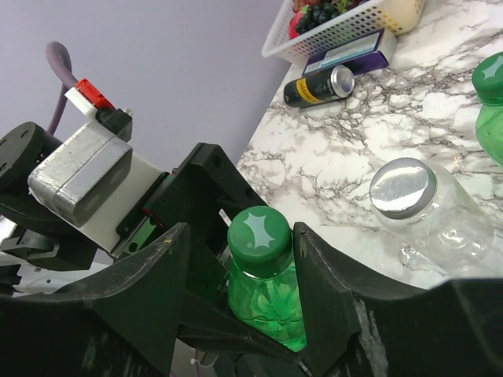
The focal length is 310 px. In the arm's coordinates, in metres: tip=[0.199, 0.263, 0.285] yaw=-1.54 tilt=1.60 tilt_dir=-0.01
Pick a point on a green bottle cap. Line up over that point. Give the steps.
Green bottle cap: pixel (259, 235)
Spot straight below the gripper: (241, 230)
Error right in the image: about 0.011 m
Error up in the image: about -0.007 m
Image right, in the arm's axes = (cos(yaw), sin(yaw)) = (cos(-1.54), sin(-1.54)) = (0.031, -1.000)
Image up, in the arm's axes = (-sin(yaw), cos(yaw)) = (1.000, 0.031)
Move = error right * image right + error up * image up = 0.011 * (0.031, -1.000) + (-0.007) * (1.000, 0.031) = (-0.007, -0.011) m
Goal = tip + move = (0.199, 0.263) + (-0.007, -0.011) = (0.192, 0.252) m
Length of the move = sqrt((-0.007)^2 + (-0.011)^2) = 0.013 m
Lined up before the move (within 0.02 m)? 0.013 < 0.02, so yes
